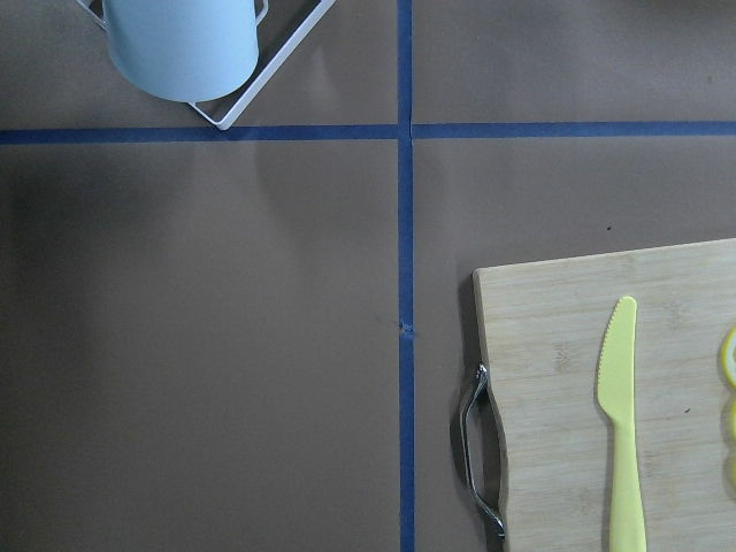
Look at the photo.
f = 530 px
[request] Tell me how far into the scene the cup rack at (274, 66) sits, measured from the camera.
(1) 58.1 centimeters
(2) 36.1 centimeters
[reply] 2
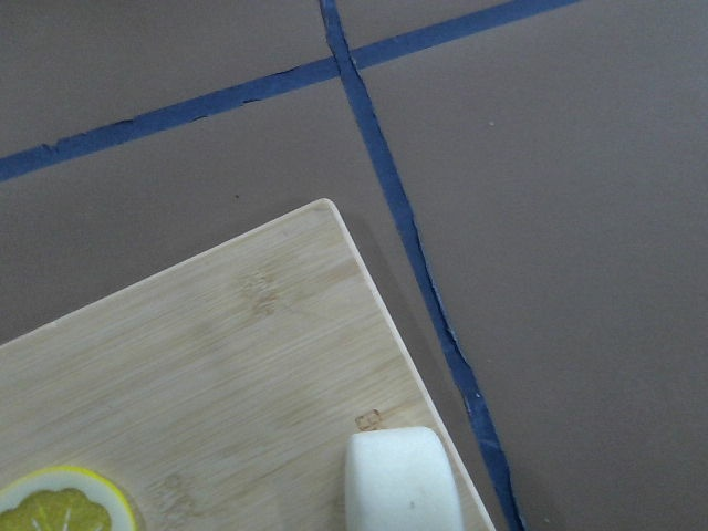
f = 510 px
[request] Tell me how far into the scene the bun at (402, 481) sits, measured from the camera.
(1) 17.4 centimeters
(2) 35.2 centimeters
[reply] 1
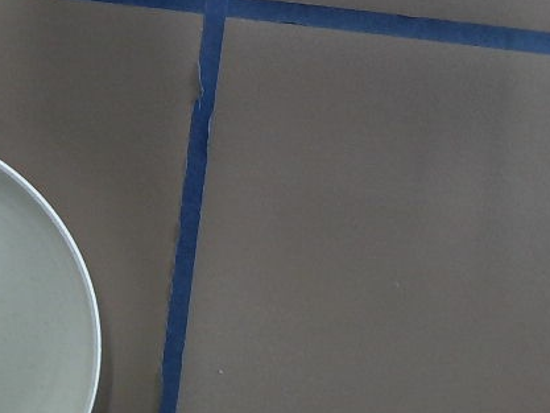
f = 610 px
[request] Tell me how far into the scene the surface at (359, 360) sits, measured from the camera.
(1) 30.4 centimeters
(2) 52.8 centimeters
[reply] 1
